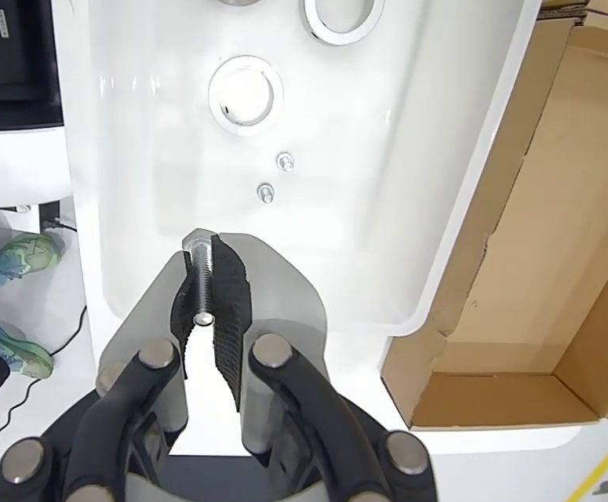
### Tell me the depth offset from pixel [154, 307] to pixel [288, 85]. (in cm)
16.3 centimeters

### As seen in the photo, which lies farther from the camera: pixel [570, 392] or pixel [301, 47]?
pixel [570, 392]

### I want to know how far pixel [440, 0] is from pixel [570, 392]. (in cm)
40.2 centimeters

